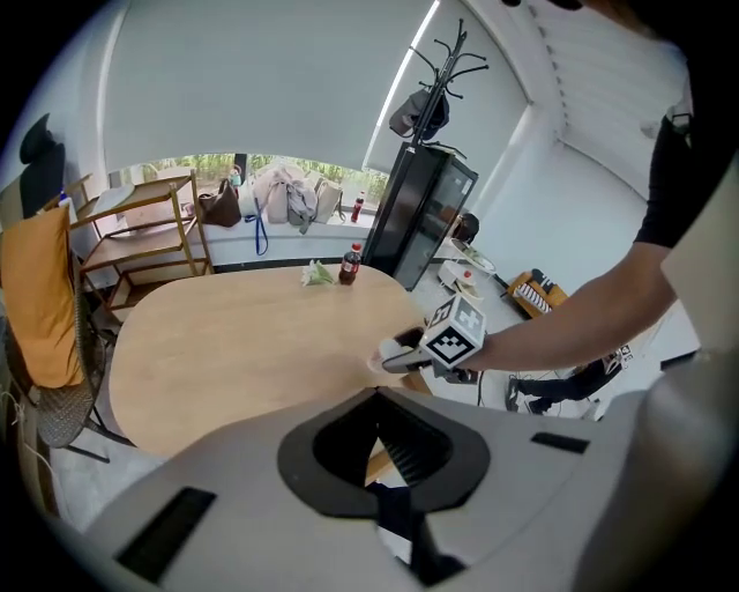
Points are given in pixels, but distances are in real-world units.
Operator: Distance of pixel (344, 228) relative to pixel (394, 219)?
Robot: I get 42.0 cm.
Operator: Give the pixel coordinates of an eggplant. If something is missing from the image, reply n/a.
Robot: n/a
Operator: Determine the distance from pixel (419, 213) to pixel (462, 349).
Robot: Roughly 95.6 cm.
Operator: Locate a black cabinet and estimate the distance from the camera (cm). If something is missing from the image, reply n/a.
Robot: (424, 220), 99.4 cm
